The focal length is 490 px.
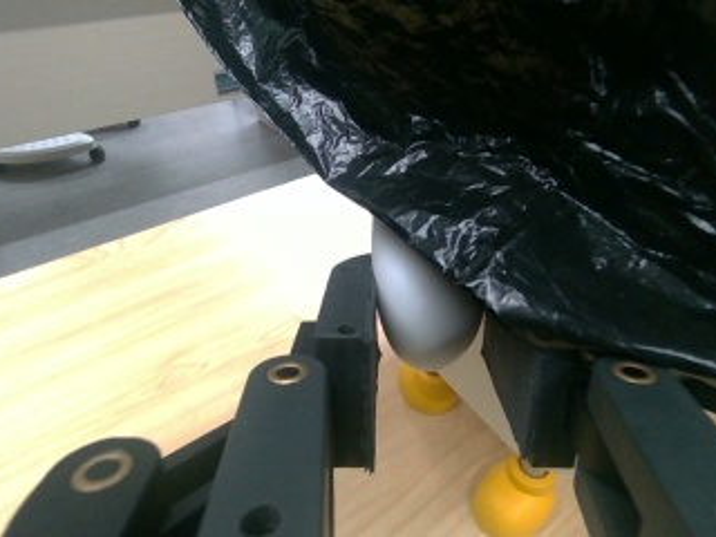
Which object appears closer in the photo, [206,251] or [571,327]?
[571,327]

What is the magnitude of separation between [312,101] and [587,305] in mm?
57

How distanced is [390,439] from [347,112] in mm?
236

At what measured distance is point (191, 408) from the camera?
0.303m

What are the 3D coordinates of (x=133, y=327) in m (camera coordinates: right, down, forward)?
(-0.161, 0.043, 0.357)

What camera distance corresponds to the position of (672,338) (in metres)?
0.066

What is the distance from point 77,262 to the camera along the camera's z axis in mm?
418

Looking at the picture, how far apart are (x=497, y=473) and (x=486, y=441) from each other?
4.2 centimetres

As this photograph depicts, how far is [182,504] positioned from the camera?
0.062m

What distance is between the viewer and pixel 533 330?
0.072 meters

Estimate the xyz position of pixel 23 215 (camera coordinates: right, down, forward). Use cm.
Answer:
(-103.4, -16.3, 155.2)

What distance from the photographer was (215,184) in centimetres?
169.8

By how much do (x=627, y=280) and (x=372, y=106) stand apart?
0.051 metres

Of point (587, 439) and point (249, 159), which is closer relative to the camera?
point (587, 439)

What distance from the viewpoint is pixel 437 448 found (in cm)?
27.8

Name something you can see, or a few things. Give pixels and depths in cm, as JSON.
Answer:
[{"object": "pale rounded handle", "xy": [417, 312], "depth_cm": 8.8}]

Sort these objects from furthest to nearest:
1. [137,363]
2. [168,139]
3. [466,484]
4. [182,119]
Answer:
[182,119] → [168,139] → [137,363] → [466,484]

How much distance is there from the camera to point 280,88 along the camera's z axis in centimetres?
8.6
